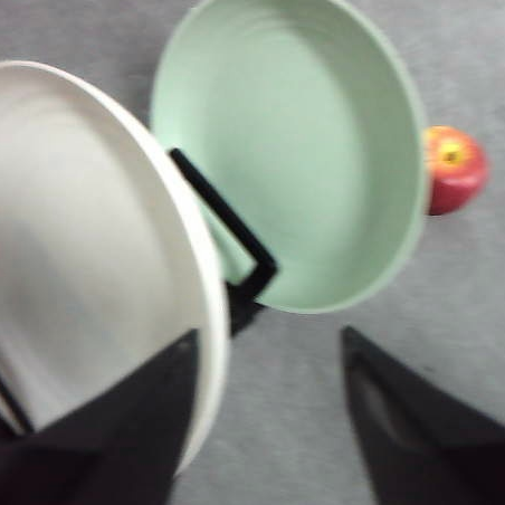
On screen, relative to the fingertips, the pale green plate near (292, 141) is higher.
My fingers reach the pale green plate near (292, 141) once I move 1 cm right, 2 cm up and 20 cm forward.
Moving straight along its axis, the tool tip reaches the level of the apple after 31 cm.
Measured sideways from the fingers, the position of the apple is 15 cm right.
